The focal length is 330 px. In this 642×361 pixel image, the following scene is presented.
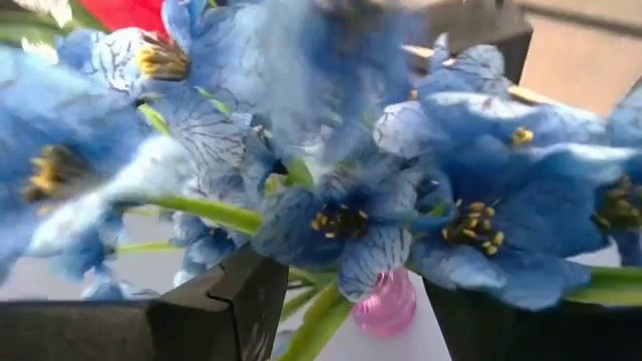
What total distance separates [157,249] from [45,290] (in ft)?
0.601

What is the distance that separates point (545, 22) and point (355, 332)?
6.092 ft

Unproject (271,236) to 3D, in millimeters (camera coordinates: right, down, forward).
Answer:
(-14, 13, 80)

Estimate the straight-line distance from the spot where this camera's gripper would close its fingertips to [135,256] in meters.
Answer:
0.433

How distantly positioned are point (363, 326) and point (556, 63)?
1.607 m

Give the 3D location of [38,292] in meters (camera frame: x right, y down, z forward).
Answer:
(-0.408, 0.157, 0.453)

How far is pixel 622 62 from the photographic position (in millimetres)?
1314

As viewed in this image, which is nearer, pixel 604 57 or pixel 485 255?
pixel 485 255

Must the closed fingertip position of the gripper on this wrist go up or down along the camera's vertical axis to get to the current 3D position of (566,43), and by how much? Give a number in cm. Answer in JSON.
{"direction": "up", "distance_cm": 64.4}

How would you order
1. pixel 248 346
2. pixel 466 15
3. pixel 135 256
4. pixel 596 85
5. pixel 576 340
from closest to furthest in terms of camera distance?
1. pixel 576 340
2. pixel 248 346
3. pixel 135 256
4. pixel 466 15
5. pixel 596 85

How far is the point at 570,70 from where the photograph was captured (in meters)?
1.367

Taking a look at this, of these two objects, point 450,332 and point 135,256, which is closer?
point 450,332

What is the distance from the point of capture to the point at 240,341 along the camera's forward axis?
0.063 m

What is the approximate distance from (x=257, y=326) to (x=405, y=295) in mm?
253

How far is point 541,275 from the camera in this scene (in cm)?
6.9

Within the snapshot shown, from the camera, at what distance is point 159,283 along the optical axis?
0.402m

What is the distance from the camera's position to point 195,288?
62 millimetres

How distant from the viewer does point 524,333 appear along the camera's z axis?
0.189 feet

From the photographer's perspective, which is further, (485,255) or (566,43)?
(566,43)

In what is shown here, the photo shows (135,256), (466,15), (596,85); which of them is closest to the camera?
(135,256)

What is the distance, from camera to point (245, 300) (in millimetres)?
65

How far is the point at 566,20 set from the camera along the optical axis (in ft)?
4.983

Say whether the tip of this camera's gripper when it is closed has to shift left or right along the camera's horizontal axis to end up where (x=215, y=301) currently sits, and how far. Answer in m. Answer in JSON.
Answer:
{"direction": "left", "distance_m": 0.030}

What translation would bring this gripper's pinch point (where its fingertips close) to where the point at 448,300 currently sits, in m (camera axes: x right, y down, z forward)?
(0.021, 0.012, -0.025)

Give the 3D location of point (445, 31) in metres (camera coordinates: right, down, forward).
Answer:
(0.328, -0.414, 0.885)
